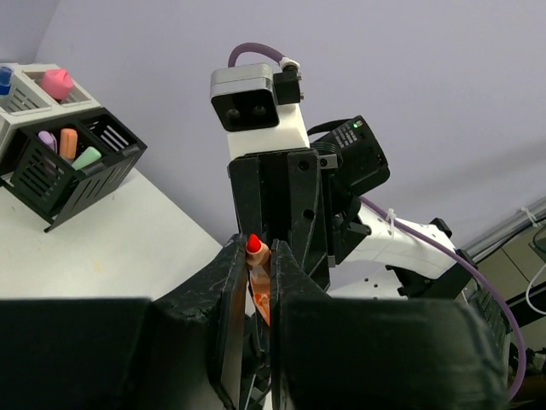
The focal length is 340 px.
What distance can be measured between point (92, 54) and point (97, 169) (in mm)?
380

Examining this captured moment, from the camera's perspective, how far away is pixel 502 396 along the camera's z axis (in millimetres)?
29

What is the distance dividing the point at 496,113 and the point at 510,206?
0.203m

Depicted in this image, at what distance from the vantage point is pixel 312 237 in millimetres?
236

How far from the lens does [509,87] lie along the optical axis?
0.606 m

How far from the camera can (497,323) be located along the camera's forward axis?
72.8 centimetres

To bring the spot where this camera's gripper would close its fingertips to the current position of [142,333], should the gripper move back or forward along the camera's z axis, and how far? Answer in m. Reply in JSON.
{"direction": "back", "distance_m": 0.110}

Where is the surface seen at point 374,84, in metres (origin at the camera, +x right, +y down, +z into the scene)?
(0.197, -0.241, 0.649)

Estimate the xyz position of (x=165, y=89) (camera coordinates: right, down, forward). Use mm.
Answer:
(-237, -261, 732)

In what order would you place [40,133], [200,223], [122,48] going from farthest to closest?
[200,223] > [122,48] > [40,133]

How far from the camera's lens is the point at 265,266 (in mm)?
137

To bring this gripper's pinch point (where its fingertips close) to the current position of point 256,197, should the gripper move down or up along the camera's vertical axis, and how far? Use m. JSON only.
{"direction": "up", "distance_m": 0.024}

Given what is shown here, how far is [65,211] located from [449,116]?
2.310 ft

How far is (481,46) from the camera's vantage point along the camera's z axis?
0.589 meters

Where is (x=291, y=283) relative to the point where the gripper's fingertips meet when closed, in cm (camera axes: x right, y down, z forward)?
(1.1, 0.4, -5.7)

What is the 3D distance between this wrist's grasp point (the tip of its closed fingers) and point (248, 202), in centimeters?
8.3

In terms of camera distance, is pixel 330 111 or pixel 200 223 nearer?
pixel 330 111

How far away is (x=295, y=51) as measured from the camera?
652 mm

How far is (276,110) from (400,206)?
587mm

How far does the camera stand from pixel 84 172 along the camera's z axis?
484 millimetres

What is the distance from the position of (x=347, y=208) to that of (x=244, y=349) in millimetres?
369

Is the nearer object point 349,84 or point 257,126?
point 257,126

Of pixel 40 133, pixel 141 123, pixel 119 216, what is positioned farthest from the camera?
pixel 141 123

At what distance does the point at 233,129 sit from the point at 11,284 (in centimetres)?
41.2

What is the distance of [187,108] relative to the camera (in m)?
0.741

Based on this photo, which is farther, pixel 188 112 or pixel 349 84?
pixel 188 112

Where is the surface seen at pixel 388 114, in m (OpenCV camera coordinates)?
(0.231, -0.186, 0.667)
